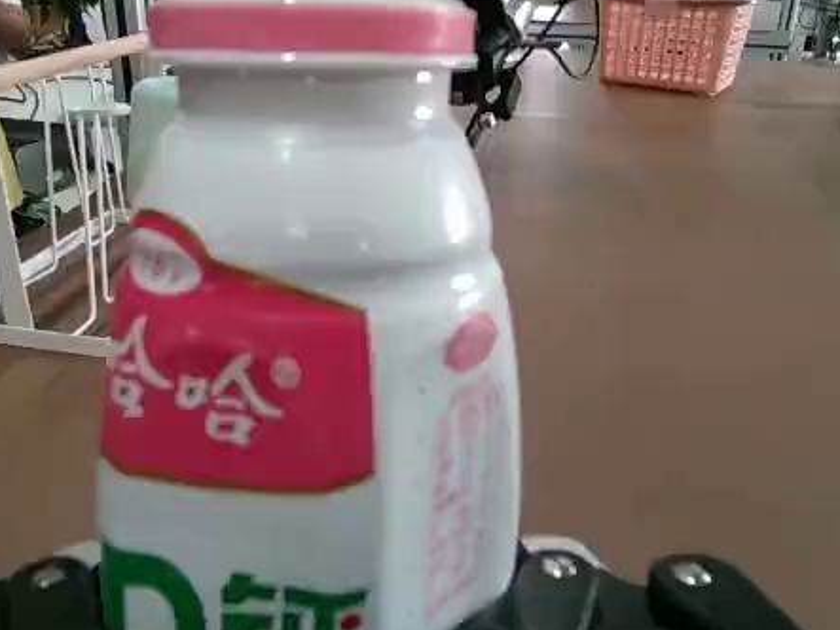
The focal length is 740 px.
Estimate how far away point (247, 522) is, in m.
0.082
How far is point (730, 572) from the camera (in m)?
0.103
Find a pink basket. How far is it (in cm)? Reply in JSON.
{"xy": [675, 42], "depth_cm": 134.1}
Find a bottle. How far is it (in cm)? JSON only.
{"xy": [308, 465], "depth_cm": 8.0}
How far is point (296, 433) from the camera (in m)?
0.080
